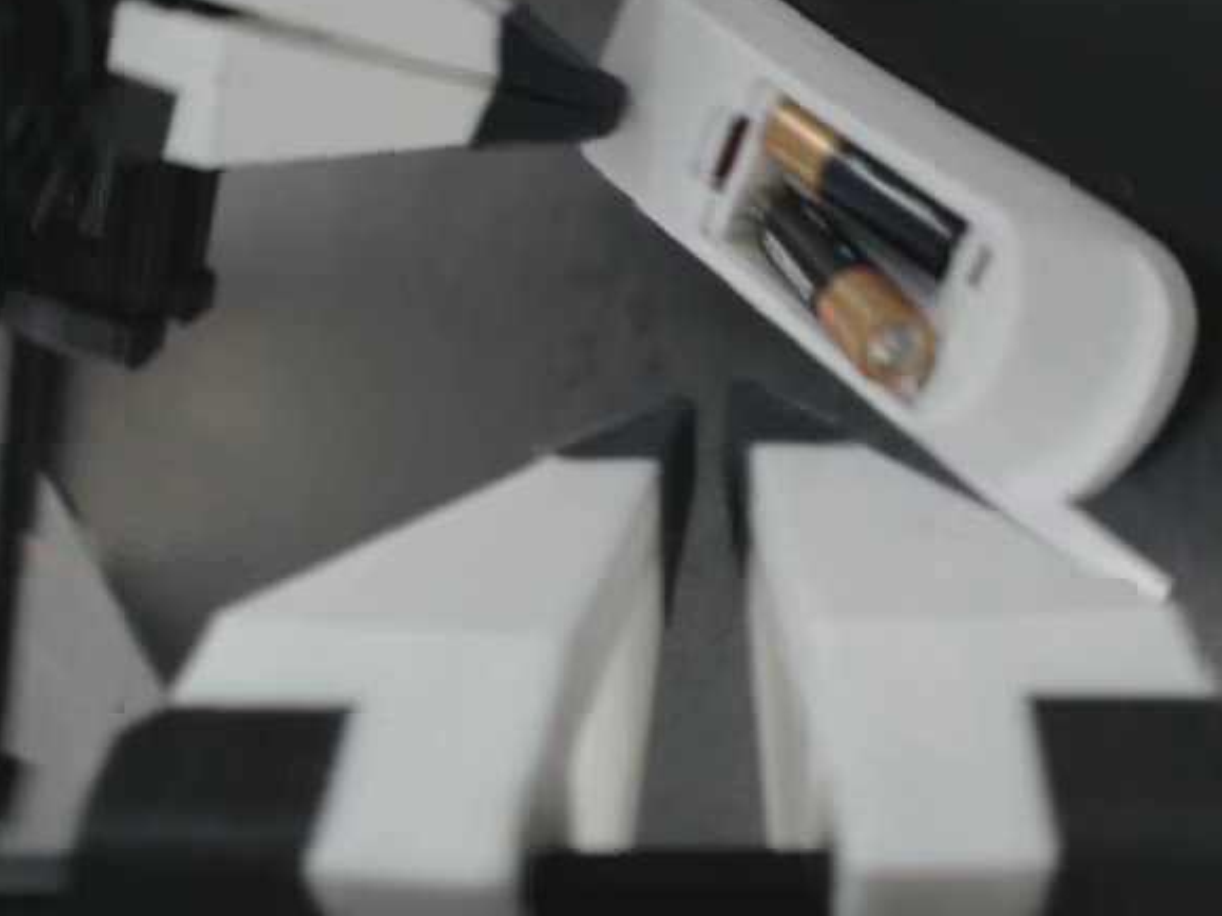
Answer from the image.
- How much is the width of the battery seen at (879, 326)?
Options: 2.5cm | 9.8cm | 1.2cm | 4.9cm
- 1.2cm
- What is the distance between the camera and the battery seen at (879, 326)?
Options: 21.7cm | 9.9cm
- 21.7cm
